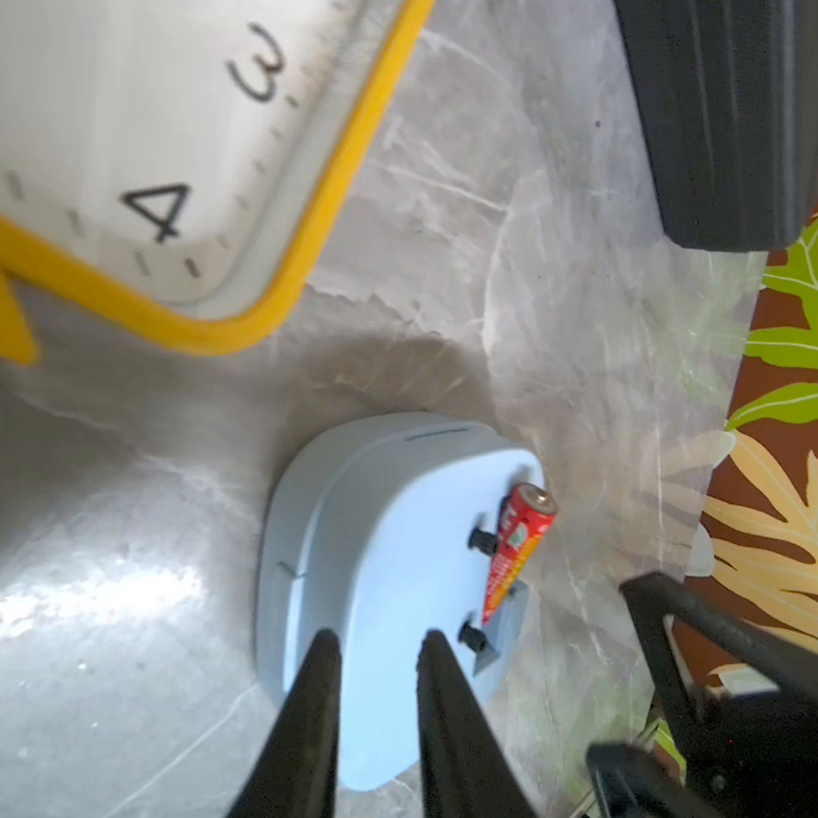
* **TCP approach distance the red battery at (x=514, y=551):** 0.051 m.
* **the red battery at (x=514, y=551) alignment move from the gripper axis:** Right: 0.042 m; down: 0.023 m.
